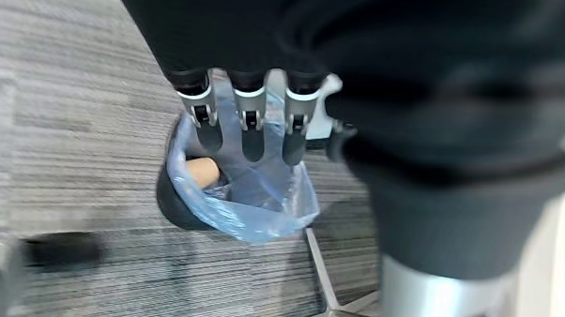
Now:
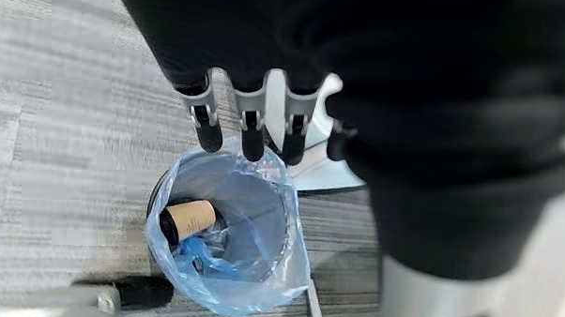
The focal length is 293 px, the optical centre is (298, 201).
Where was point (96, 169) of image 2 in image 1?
[97, 131]
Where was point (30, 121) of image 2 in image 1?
[26, 86]
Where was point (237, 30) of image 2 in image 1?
on the gripper
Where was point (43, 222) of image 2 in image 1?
[53, 184]
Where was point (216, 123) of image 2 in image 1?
on the gripper
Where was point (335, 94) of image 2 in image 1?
on the gripper
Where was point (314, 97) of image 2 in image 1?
on the gripper
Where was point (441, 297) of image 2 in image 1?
on the gripper
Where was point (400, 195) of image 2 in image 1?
on the gripper
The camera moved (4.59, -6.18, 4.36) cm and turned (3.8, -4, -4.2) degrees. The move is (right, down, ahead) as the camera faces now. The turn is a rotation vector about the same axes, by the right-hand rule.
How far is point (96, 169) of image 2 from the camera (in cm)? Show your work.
In image 1: (97, 131)
Lens distortion: small
Without the rotation = (97, 131) rotated by (-3.8, 4, 4.2) degrees = (133, 141)
Parallax in x = 133 − 96 = 37 px
Pixels from centre = 133 − 298 = -165 px
Depth = (focal length × move right − pixels from centre × move ahead) / parallax = (293 × 4.59 − (-165) × 4.36) / 37 = (1344.87 − (-719.4)) / 37 = 2064.27 / 37 = 55.8 cm
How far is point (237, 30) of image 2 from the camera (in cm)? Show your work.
In image 1: it moves with the camera, so can't triangulate
Estimated depth ≈ 7.7 cm
